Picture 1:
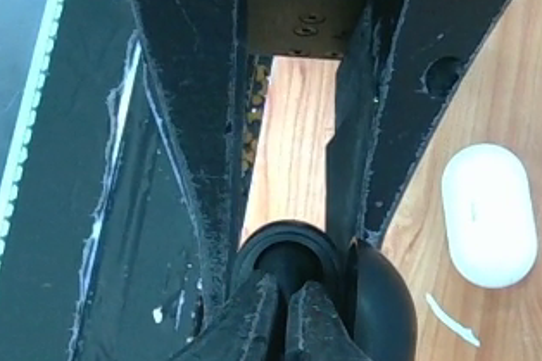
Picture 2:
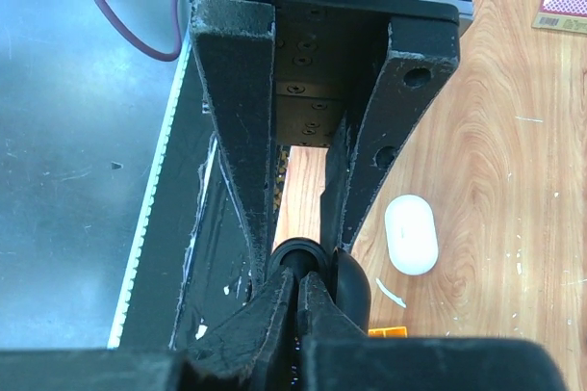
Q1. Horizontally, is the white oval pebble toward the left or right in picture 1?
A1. Right

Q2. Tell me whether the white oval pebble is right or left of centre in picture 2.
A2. Right

